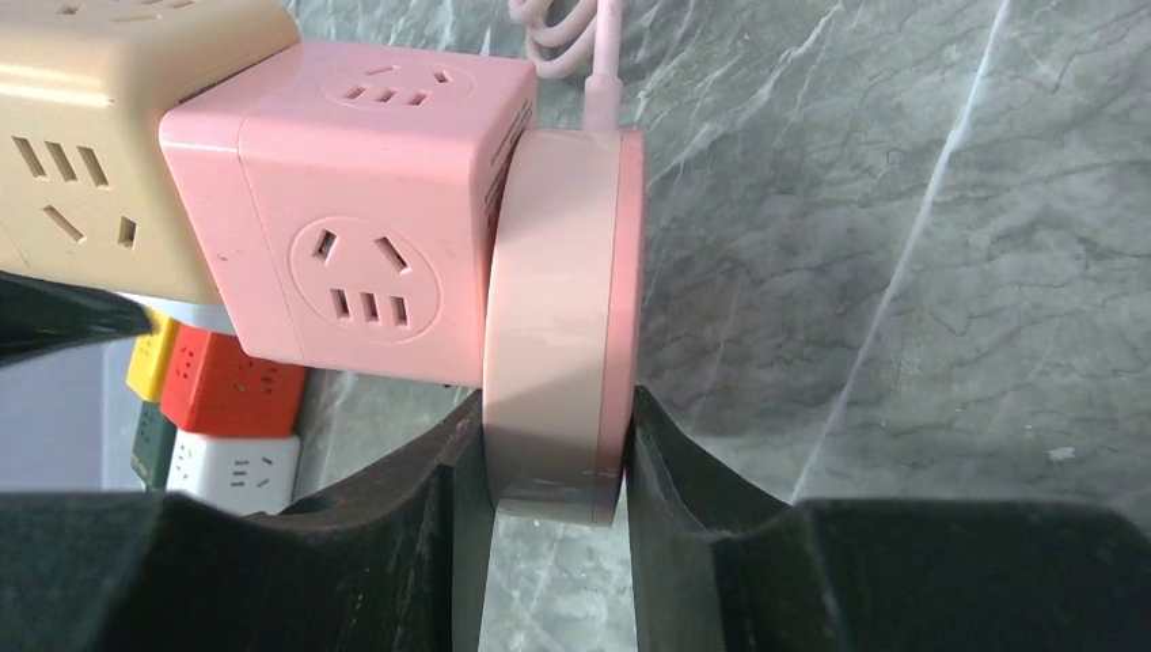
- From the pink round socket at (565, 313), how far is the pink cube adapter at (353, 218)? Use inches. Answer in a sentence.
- The actual distance between the pink round socket at (565, 313) and the pink cube adapter at (353, 218) is close to 1.7 inches.
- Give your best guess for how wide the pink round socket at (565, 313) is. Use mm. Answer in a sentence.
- Edge to edge, the pink round socket at (565, 313) spans 29 millimeters.
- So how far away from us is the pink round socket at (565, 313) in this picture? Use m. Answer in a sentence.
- The pink round socket at (565, 313) appears at a camera distance of 0.111 meters.
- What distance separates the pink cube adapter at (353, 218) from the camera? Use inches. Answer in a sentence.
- The distance from the camera to the pink cube adapter at (353, 218) is 4.3 inches.
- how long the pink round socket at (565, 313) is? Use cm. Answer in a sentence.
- The real-world length of the pink round socket at (565, 313) comes to approximately 8.4 centimeters.
